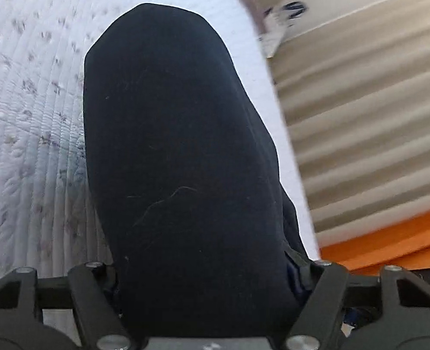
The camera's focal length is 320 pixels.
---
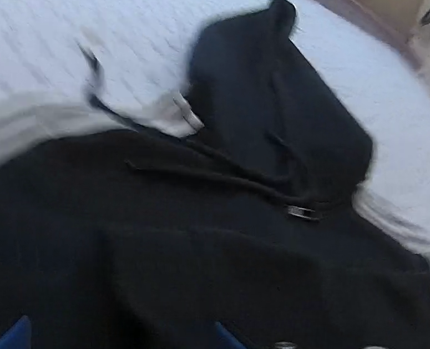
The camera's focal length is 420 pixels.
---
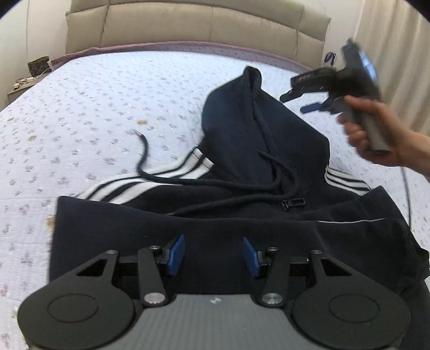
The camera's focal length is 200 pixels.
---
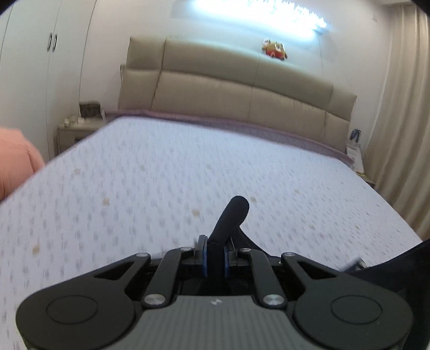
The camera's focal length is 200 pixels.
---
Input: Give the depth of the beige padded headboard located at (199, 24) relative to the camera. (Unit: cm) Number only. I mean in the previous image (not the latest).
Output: 86.6
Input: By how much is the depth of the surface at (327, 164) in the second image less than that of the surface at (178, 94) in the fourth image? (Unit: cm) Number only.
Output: 87.7
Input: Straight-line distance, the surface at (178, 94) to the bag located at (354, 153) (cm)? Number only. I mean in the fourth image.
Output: 167.3
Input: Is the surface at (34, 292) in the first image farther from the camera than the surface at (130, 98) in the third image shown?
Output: No.
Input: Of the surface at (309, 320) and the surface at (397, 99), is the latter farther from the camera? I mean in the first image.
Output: Yes.
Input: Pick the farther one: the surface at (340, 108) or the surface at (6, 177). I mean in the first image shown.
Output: surface at (340, 108)
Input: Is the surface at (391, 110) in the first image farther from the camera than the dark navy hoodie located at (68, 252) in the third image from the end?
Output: Yes.
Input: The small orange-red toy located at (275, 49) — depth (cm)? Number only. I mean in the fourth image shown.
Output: 130.2
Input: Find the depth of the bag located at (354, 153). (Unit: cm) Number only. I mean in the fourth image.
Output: 163.5
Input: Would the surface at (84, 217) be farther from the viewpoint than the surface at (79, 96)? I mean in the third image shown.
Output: No.
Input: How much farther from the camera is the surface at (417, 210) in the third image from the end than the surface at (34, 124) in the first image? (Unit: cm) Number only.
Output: 28.7
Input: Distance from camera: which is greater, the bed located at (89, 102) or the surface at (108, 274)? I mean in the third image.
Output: bed located at (89, 102)
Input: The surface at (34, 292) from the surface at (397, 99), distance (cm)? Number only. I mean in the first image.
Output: 171.1
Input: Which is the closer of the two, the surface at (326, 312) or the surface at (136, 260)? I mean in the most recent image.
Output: surface at (326, 312)
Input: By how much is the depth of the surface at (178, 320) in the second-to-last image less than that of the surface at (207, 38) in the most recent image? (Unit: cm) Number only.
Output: 127.1
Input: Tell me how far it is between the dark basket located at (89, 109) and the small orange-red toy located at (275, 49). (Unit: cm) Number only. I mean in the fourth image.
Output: 156.1
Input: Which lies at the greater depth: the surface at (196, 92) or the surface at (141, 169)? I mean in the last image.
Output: surface at (196, 92)
